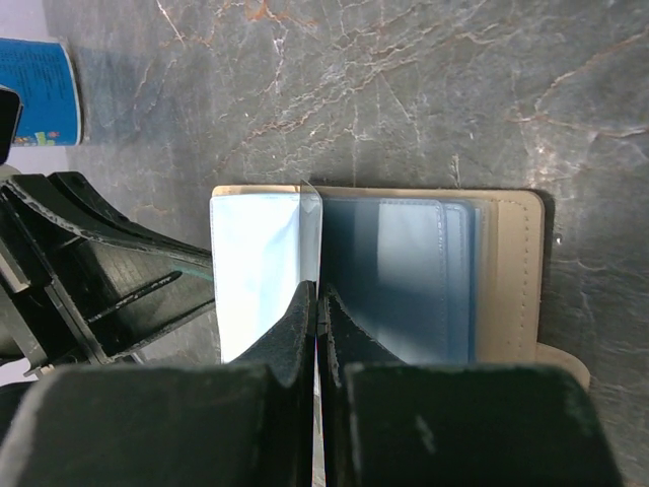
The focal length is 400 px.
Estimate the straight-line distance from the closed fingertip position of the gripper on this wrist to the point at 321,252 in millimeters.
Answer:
22

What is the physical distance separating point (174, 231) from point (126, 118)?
0.12 meters

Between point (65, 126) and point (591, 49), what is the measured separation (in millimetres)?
489

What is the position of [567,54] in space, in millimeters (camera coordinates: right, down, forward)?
(57, -45, 92)

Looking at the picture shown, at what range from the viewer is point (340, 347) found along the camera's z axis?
8.7 cm

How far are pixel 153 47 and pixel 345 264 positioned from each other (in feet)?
0.70

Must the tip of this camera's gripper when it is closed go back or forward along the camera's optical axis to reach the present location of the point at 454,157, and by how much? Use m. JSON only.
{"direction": "back", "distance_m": 0.032}

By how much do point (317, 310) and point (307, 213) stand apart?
2.26 inches

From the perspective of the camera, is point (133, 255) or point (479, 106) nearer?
point (479, 106)

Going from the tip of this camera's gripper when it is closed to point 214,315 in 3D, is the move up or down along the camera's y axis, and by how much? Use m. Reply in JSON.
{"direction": "down", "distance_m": 0.029}

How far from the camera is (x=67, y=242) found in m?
0.19

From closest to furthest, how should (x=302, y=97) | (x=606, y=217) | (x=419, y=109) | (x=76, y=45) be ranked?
(x=606, y=217) < (x=419, y=109) < (x=302, y=97) < (x=76, y=45)

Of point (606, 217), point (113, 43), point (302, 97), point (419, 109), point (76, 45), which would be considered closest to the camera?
point (606, 217)

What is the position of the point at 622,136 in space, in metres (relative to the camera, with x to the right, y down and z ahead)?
(0.066, -0.024, 0.087)

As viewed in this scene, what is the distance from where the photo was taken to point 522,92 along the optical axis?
0.10m

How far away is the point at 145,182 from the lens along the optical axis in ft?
1.05

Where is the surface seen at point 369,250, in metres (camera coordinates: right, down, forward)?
(0.017, 0.002, 0.146)

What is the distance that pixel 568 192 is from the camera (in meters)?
0.10

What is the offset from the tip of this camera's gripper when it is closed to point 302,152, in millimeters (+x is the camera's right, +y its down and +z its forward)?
(-6, -57, 20)

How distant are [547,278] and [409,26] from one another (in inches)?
3.32

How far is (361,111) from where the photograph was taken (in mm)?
141

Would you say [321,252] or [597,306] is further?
[321,252]

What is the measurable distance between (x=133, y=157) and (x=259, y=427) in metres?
0.35

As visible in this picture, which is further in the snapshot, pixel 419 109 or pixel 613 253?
pixel 419 109

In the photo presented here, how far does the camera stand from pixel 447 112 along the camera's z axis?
0.12 metres

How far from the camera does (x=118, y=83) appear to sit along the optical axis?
0.33 m

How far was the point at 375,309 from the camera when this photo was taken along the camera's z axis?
14.7 centimetres
